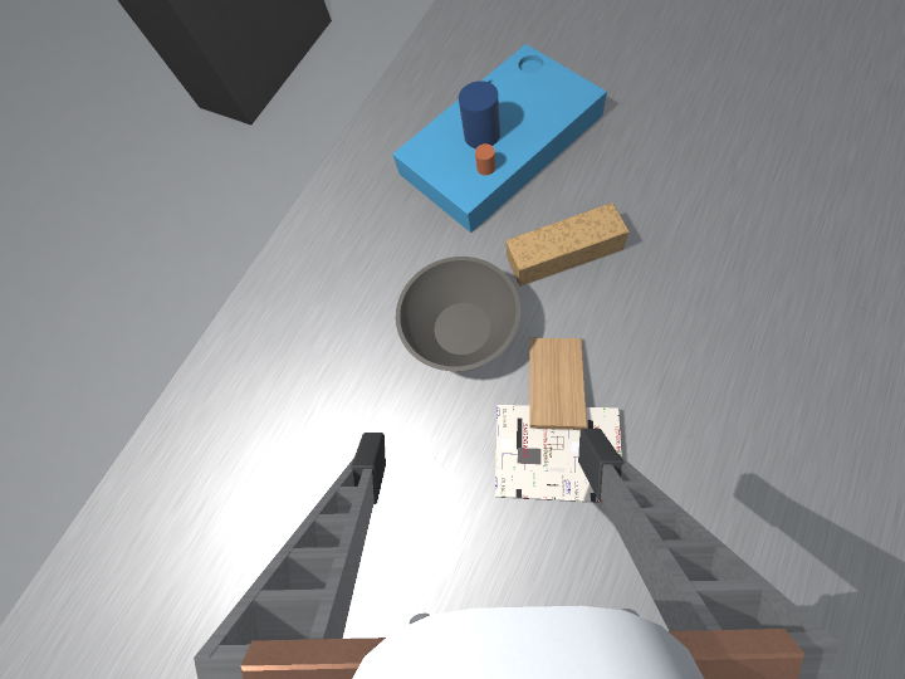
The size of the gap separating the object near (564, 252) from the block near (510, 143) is 0.042 m.
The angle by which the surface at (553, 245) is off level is 0 deg.
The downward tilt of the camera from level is 67 deg.
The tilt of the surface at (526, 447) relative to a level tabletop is 0 deg.
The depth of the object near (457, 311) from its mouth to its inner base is 0.033 m.
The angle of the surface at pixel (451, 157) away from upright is 90 deg.
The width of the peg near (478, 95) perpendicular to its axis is 0.033 m.
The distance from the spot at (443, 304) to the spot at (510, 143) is 0.160 m.
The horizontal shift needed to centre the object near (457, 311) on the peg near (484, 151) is 0.145 m.
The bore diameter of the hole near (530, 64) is 0.024 m.
